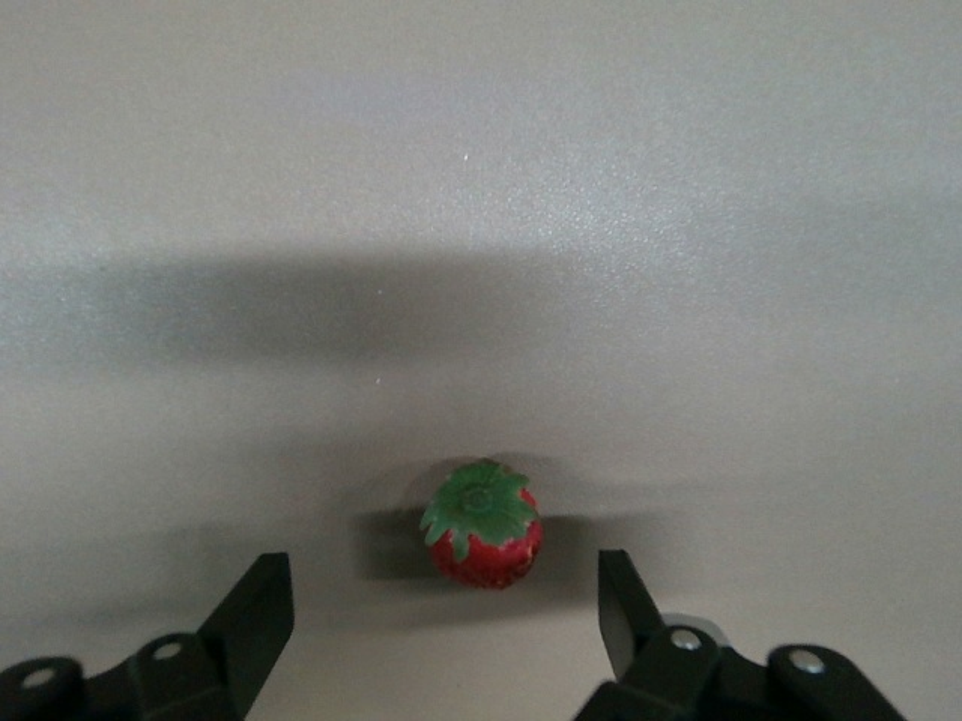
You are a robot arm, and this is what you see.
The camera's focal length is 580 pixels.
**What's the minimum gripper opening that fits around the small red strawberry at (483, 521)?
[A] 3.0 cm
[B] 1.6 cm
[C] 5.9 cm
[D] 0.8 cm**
[A] 3.0 cm

